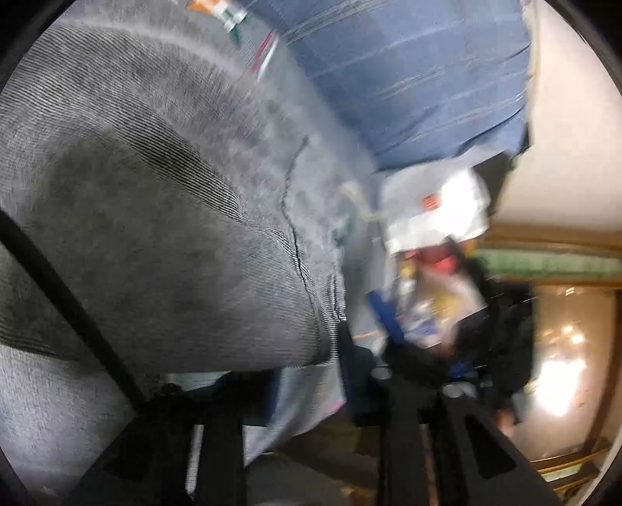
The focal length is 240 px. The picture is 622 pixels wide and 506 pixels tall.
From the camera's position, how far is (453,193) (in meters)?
0.409

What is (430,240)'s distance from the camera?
1.491 ft

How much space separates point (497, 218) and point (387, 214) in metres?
1.293

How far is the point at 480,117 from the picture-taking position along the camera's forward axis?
1.123 ft

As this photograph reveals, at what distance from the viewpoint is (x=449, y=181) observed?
410mm

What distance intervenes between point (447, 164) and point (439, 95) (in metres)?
0.157

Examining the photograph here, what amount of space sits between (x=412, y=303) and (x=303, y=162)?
17.65 inches

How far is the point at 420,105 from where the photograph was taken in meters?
0.330

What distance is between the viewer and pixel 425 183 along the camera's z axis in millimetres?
431

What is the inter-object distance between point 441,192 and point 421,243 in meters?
0.117

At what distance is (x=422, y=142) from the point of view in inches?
16.73

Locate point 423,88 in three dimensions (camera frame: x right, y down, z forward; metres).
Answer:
(0.197, -0.309, 0.292)

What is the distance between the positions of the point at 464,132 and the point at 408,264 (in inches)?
14.14

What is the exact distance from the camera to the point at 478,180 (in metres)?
0.403

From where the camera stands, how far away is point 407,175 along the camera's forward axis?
1.478 feet

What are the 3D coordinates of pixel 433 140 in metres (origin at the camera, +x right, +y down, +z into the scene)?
(0.271, -0.274, 0.418)

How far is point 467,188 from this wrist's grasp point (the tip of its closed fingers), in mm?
469

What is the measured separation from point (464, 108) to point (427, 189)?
20.6 centimetres

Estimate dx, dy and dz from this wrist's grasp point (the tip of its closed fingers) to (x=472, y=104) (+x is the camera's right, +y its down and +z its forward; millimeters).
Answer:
(330, -363, 182)

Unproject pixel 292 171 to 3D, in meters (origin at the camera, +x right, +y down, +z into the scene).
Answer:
(-0.015, -0.081, 0.193)
